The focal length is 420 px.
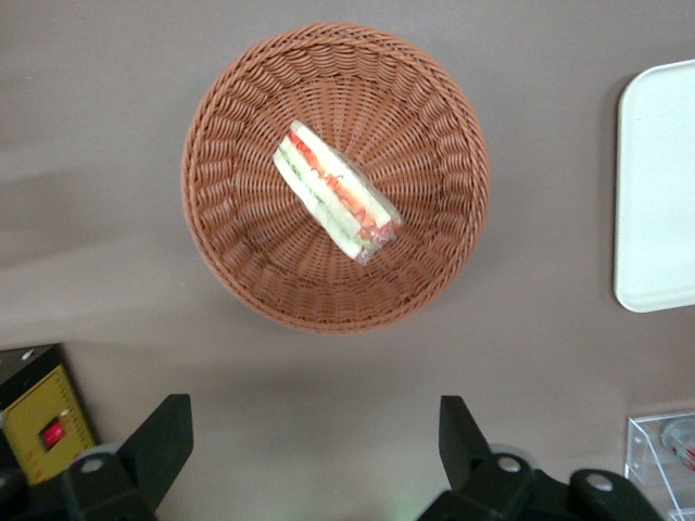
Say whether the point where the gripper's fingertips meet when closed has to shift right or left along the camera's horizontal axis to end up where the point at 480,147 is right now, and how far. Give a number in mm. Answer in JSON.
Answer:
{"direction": "right", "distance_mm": 130}

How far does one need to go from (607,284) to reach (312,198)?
0.364m

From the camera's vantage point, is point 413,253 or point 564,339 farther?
point 564,339

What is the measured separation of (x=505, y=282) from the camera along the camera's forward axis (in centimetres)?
48.9

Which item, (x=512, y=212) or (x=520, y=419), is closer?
(x=512, y=212)

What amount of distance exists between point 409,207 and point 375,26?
0.179m

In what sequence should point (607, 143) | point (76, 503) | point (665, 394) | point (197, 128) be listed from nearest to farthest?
point (76, 503) → point (197, 128) → point (607, 143) → point (665, 394)

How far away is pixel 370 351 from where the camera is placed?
20.34 inches

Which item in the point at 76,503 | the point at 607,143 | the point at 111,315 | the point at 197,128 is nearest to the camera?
the point at 76,503

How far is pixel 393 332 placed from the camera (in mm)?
509

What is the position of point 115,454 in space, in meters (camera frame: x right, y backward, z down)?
(-0.063, -0.112, 0.050)

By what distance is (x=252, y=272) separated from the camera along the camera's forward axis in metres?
0.450

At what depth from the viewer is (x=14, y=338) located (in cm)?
50.9

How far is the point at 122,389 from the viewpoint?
533 millimetres

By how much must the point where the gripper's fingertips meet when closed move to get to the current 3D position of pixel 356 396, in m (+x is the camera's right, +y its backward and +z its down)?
(0.020, -0.374, 0.114)

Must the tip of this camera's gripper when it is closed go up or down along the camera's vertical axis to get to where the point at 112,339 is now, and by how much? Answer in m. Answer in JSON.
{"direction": "down", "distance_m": 0.037}

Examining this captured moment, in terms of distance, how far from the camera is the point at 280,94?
414 mm

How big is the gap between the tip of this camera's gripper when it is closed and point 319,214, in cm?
22.0

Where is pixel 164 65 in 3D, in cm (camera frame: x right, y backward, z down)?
(-18.5, -41.5, -19.9)

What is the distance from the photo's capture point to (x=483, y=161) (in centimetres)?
38.7

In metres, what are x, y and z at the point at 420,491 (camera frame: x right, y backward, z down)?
(0.098, -0.587, 0.315)

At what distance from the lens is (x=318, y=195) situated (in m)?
0.365

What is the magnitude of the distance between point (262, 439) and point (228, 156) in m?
0.366

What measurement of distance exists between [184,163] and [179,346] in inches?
9.33

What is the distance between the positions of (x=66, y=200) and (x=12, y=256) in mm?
99

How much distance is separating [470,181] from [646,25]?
22.9 cm

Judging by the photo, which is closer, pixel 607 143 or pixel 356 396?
pixel 607 143
